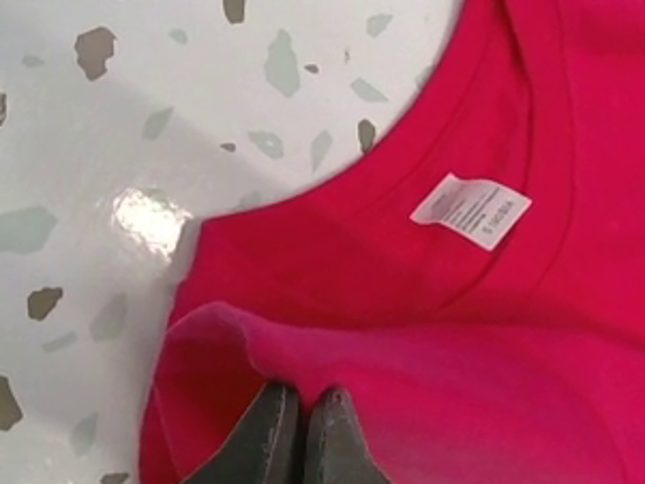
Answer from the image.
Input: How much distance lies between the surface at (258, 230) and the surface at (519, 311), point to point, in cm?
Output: ~11.4 cm
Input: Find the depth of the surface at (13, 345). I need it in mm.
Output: Roughly 261 mm from the viewpoint.
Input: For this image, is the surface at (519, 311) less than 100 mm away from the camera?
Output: no
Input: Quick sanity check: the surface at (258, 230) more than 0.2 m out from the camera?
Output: yes
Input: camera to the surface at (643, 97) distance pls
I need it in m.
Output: I'd say 0.352 m.
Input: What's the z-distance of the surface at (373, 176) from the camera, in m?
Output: It's roughly 0.304 m from the lens.
